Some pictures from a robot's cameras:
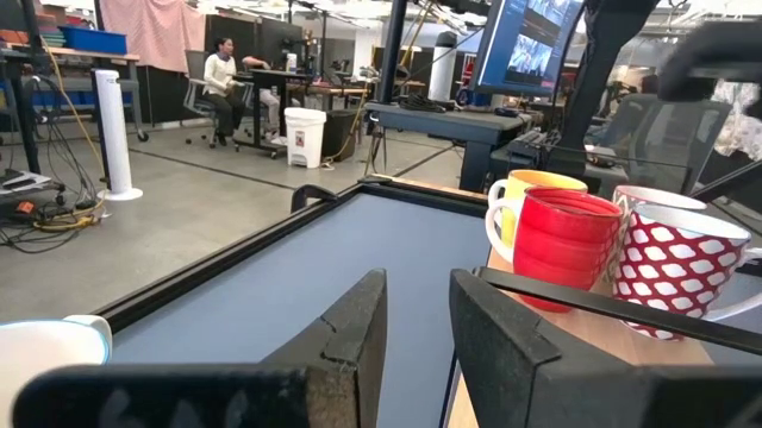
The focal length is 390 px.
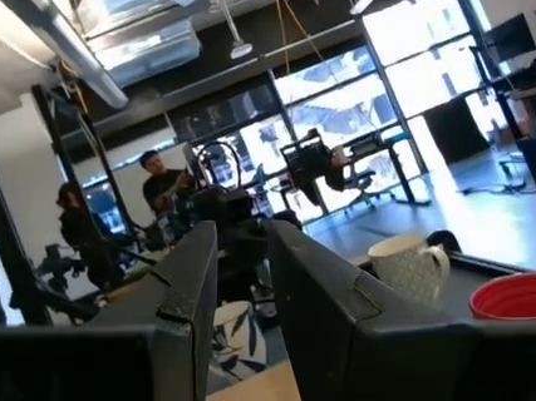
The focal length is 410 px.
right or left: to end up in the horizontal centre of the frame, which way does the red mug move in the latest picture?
left
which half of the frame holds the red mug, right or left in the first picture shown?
right
